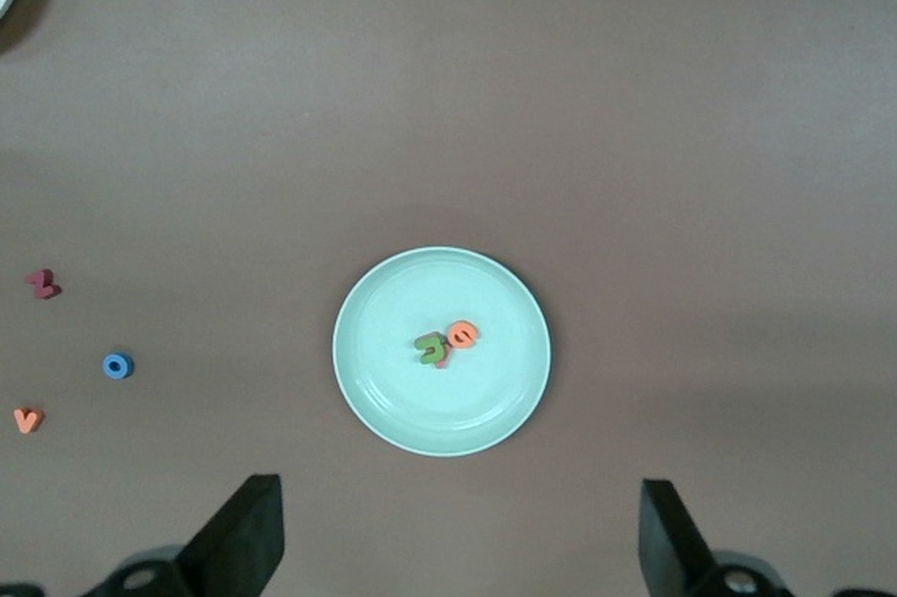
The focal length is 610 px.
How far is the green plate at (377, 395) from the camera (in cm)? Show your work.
True span ≈ 20.0 cm
Edges: (332, 351), (550, 351)
Span in the image = 550 - 332 = 218 px
Depth = focal length · true span / span in the image = 610 · 20.0 / 218 = 56.0 cm
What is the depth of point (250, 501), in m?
0.133
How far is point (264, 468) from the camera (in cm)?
60.9
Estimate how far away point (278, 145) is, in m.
0.551
